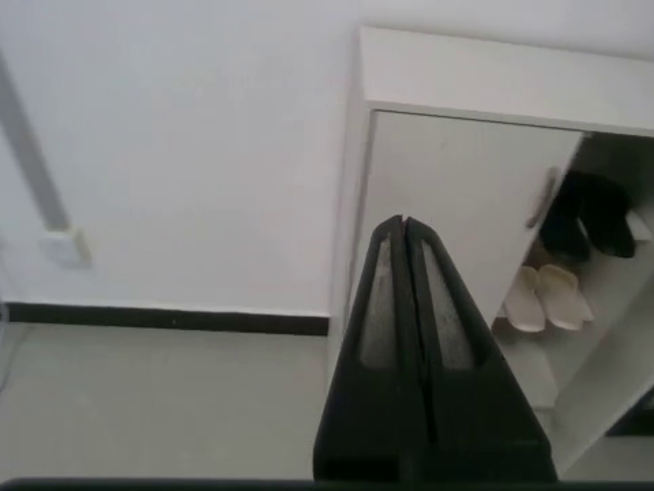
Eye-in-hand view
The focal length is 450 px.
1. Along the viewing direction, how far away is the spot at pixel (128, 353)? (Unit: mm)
Approximately 1078 mm.
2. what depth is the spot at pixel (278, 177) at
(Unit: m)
I'd say 0.842 m.
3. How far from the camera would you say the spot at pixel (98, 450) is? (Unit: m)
Its depth is about 0.933 m.
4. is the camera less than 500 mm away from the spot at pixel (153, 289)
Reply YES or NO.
NO
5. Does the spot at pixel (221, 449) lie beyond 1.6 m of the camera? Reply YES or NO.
NO
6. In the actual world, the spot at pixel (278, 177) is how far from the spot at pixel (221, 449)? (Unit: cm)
Approximately 57.1 cm.
